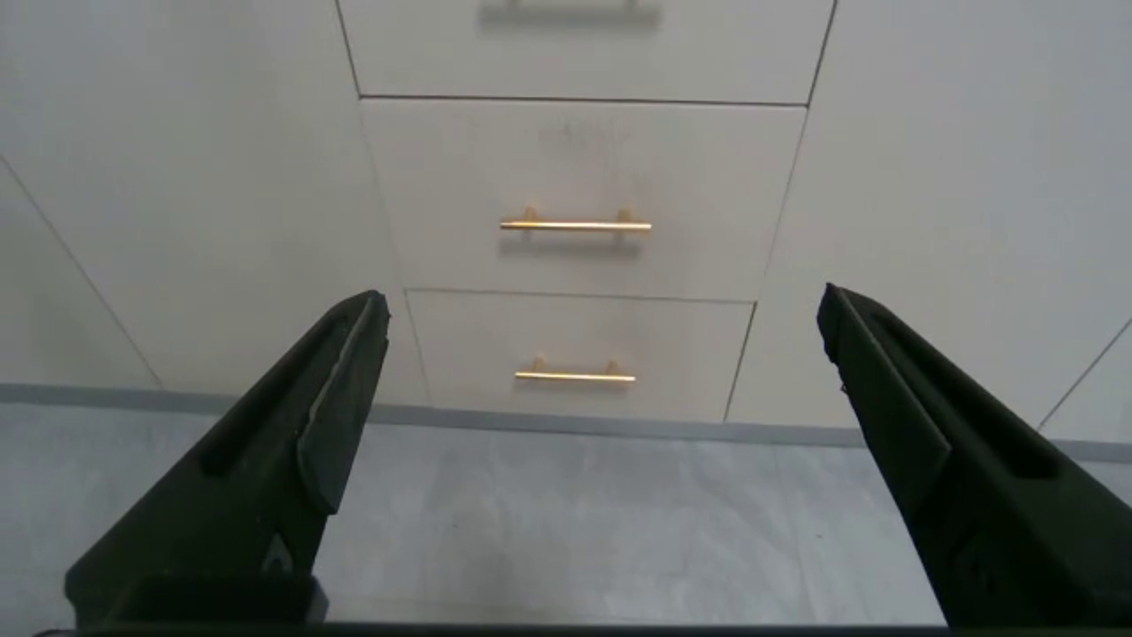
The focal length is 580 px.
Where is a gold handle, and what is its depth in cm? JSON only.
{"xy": [627, 223], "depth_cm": 60.4}
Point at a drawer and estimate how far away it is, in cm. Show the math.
Position in the image: (485, 333)
Edge pixels: (421, 349), (735, 363)
Size in pixels = √((735 - 421)² + (363 - 349)²) = 314 px
Physical size ≈ 40.7 cm
Distance from the camera = focal length · physical size / size in pixels = 580 · 40.7 / 314 = 75.2 cm
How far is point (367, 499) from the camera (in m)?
0.812
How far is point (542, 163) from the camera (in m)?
0.563
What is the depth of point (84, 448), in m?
0.872
